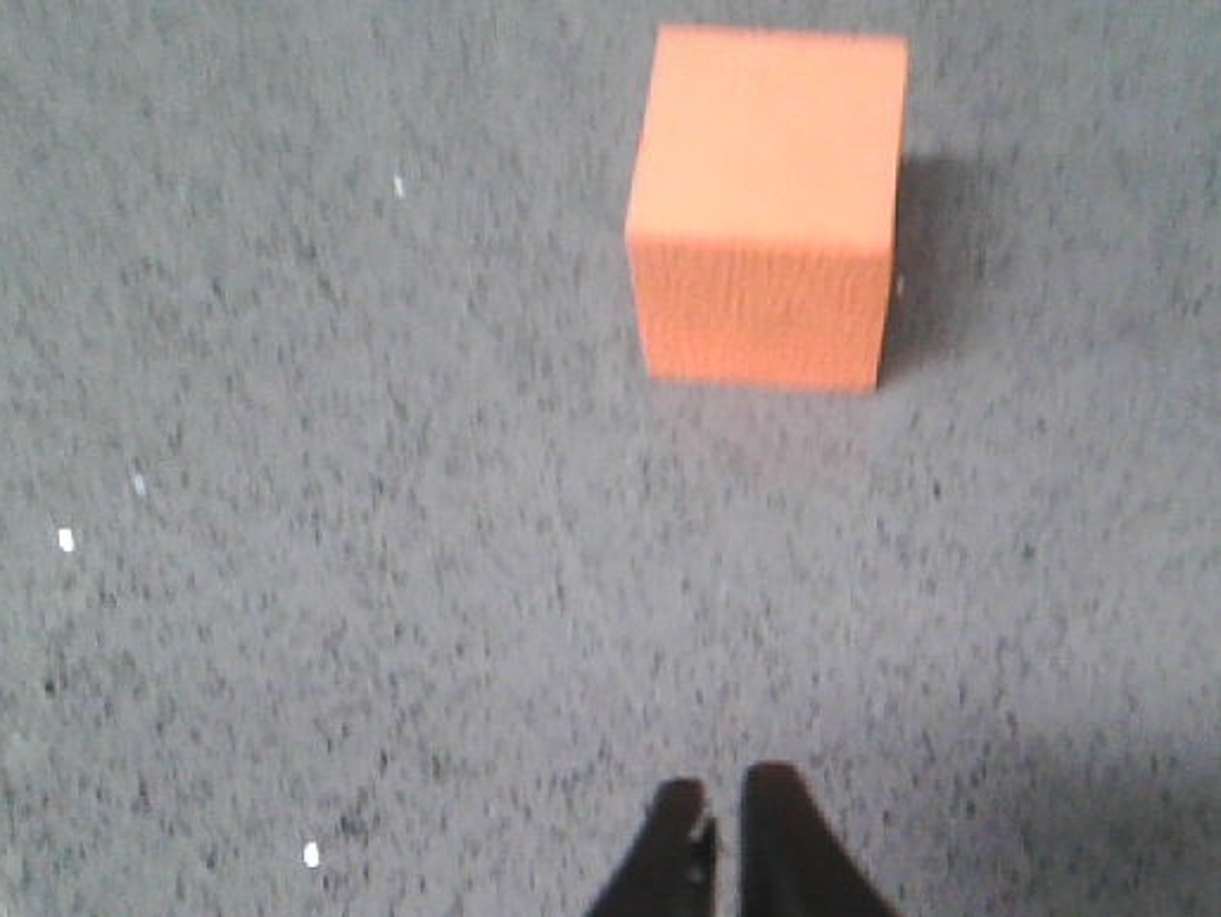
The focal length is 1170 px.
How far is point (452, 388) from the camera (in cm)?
30.9
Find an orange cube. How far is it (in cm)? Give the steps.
Location: (758, 231)
Opposite edges: (632, 197), (893, 216)
Span in pixels = sqrt((893 - 632)^2 + (216 - 197)^2) = 262 px
Actual span: about 5.7 cm
Depth = focal length * actual span / span in pixels = 1170 * 5.7 / 262 = 25.5 cm
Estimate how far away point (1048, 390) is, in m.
0.30
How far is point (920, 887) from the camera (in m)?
0.25
